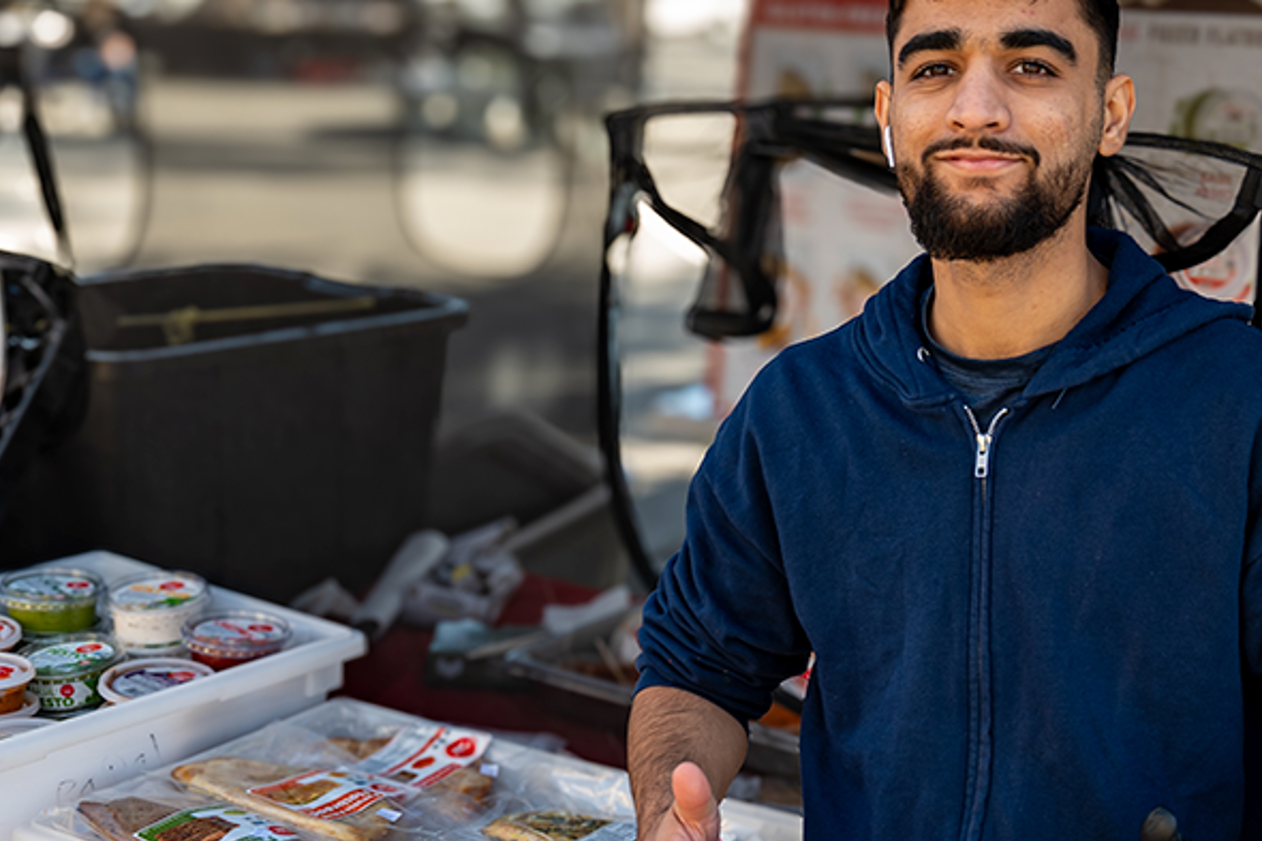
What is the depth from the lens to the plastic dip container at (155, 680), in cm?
185.4
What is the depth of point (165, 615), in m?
1.968
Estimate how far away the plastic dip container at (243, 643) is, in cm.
193.8
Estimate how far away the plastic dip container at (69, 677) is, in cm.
181.6
